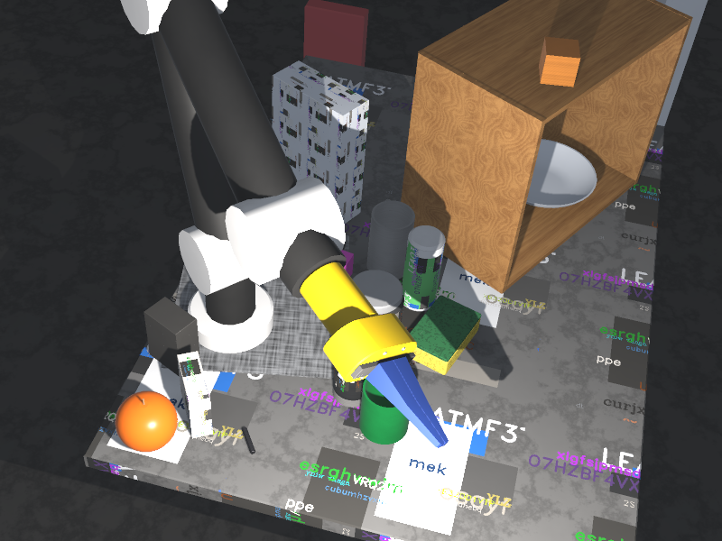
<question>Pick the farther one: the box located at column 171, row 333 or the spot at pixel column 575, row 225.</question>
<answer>the spot at pixel column 575, row 225</answer>
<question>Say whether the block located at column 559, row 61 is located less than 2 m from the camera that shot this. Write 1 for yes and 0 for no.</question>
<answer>1</answer>
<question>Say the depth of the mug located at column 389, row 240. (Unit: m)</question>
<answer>1.47 m</answer>
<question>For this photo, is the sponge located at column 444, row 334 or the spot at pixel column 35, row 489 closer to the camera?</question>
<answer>the sponge located at column 444, row 334</answer>
